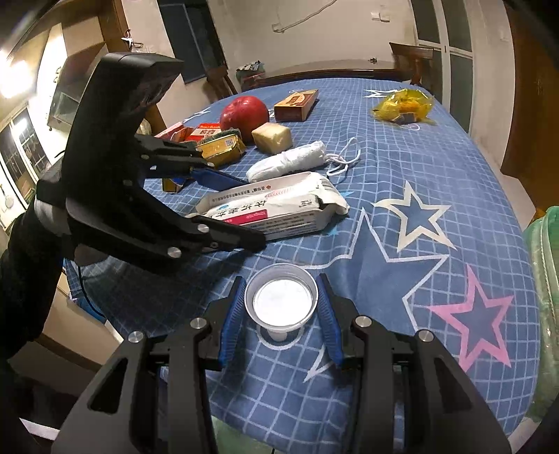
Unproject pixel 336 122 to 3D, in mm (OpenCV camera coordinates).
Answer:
(82, -163, 286)

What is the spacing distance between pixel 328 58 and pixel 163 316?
232.3 centimetres

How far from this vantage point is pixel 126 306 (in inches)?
5.42

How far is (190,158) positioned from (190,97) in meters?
1.806

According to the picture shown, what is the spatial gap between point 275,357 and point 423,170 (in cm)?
20.2

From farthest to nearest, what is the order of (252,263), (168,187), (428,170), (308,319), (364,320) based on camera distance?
(168,187)
(428,170)
(252,263)
(308,319)
(364,320)

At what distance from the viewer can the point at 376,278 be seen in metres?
0.116

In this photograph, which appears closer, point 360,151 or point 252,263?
point 252,263

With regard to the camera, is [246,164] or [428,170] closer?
[428,170]

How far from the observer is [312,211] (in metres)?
0.136

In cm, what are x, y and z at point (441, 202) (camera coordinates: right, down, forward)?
(13.1, -2.3, 14.0)

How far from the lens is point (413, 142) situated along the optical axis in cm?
20.9

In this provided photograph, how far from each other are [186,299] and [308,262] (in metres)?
0.089

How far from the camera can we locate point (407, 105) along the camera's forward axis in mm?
235

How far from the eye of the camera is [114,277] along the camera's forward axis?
0.165 m

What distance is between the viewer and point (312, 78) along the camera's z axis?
2.881ft

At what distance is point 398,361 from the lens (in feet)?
0.197

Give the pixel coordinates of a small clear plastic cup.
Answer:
(281, 302)
